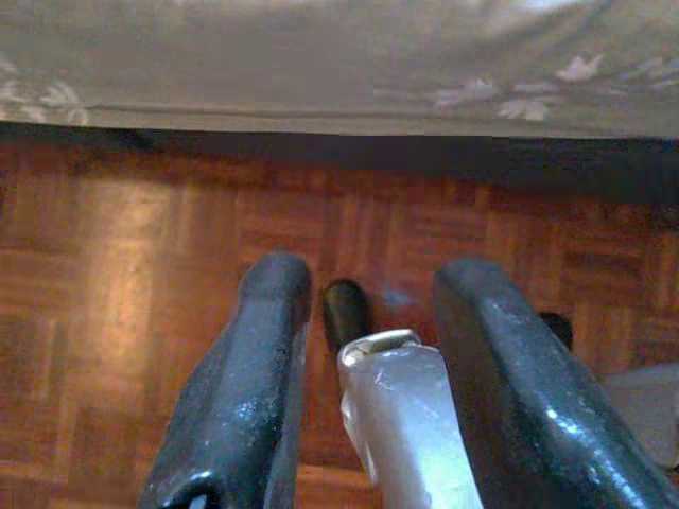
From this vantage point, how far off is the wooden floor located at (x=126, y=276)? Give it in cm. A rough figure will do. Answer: 68 centimetres or so.
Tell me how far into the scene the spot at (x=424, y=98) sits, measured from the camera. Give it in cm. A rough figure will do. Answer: The camera is 35 centimetres from the spot at (x=424, y=98).
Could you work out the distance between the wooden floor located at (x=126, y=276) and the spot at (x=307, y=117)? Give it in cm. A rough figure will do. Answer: Somewhere around 45 centimetres.
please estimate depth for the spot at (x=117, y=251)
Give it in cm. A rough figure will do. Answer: Approximately 68 centimetres.
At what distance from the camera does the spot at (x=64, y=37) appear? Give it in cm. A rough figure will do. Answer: Somewhere near 32 centimetres.
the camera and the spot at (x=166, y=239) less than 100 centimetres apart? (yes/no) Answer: yes
